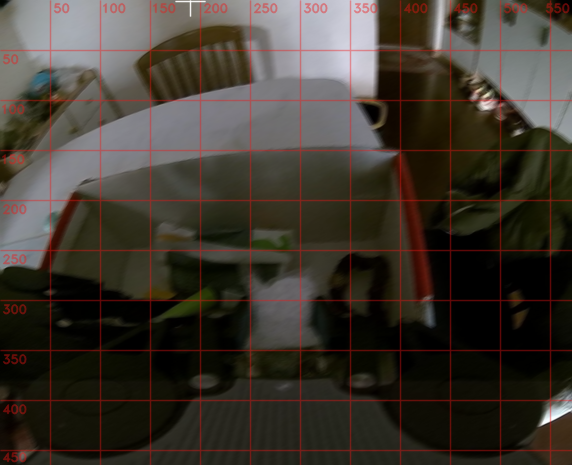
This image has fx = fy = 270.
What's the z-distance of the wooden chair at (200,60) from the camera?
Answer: 86.5 centimetres
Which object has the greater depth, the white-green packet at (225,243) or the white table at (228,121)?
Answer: The white table
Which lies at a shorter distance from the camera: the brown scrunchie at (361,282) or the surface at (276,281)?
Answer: The surface at (276,281)
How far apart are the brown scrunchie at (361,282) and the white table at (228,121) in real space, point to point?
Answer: 30.9 centimetres
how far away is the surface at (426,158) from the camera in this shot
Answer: 126.7 centimetres
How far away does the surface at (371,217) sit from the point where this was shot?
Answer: 20.5 centimetres
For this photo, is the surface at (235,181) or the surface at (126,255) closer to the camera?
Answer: The surface at (235,181)
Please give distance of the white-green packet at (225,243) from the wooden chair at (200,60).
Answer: 102.9 centimetres
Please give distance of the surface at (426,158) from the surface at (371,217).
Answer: 134.5 centimetres
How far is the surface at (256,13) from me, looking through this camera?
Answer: 77.1 centimetres
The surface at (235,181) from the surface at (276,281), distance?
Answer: 8.2 centimetres
